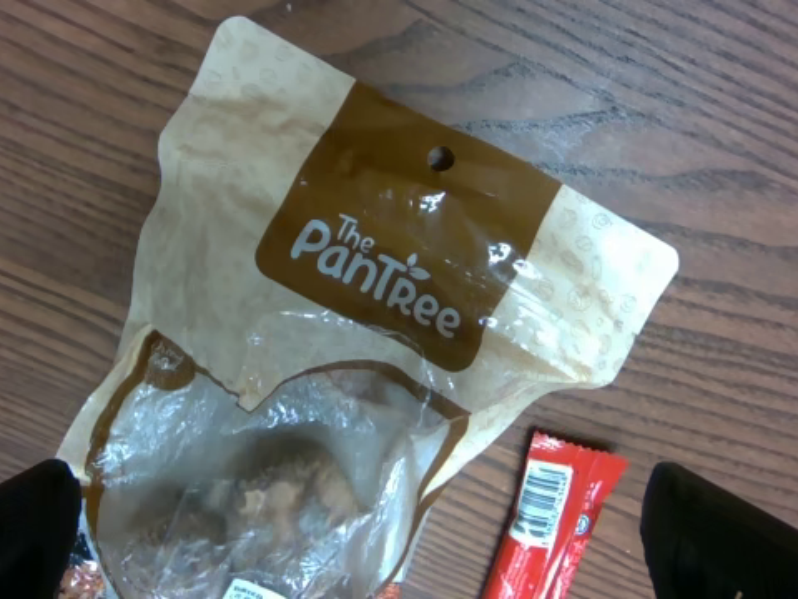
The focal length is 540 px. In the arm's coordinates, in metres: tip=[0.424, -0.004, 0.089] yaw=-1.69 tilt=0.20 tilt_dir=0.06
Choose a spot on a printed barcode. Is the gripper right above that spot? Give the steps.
Printed barcode: pixel (546, 483)
Where the gripper would land: (358, 357)
Offset right in the image ≈ 0.067 m
Offset up in the image ≈ -0.052 m
Image right, in the arm's axes = (cos(yaw), sin(yaw)) = (cos(-1.69), sin(-1.69)) = (-0.119, -0.993)
Image up, in the arm's axes = (-sin(yaw), cos(yaw)) = (0.993, -0.119)
Move = offset right × image right + offset up × image up = 0.067 × (-0.119, -0.993) + (-0.052) × (0.993, -0.119) = (-0.060, -0.060) m
Goal = tip + move = (0.424, -0.004) + (-0.060, -0.060) = (0.364, -0.064) m
Length of the move = √((-0.060)² + (-0.060)²) = 0.085 m
Lined up (within 0.02 m)? 0.085 ≥ 0.02, so no
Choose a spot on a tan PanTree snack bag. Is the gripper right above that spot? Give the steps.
Tan PanTree snack bag: pixel (388, 285)
Where the gripper would land: (358, 357)
Offset right in the image ≈ 0.008 m
Offset up in the image ≈ 0.022 m
Image right, in the arm's axes = (cos(yaw), sin(yaw)) = (cos(-1.69), sin(-1.69)) = (-0.119, -0.993)
Image up, in the arm's axes = (-sin(yaw), cos(yaw)) = (0.993, -0.119)
Move = offset right × image right + offset up × image up = 0.008 × (-0.119, -0.993) + 0.022 × (0.993, -0.119) = (0.021, -0.011) m
Goal = tip + move = (0.424, -0.004) + (0.021, -0.011) = (0.445, -0.015) m
Length of the move = √(0.021² + (-0.011)²) = 0.024 m
Lined up (within 0.02 m)? 0.024 ≥ 0.02, so no
